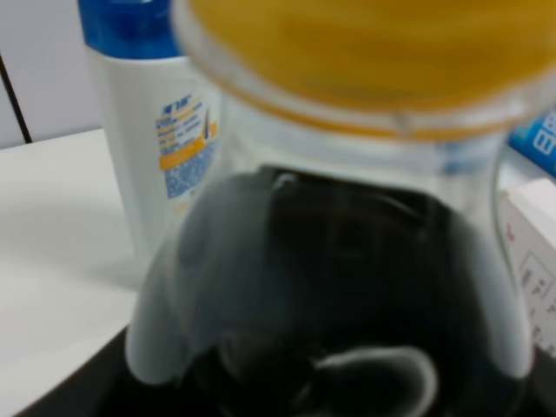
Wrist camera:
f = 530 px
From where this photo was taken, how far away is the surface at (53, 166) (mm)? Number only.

334

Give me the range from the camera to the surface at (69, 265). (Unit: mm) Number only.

279

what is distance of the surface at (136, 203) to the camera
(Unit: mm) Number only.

217

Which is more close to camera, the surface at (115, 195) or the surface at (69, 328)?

surface at (69, 328)

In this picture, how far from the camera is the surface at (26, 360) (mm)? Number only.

239

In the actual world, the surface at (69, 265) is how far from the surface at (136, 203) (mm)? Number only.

87

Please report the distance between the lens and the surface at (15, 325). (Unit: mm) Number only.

251

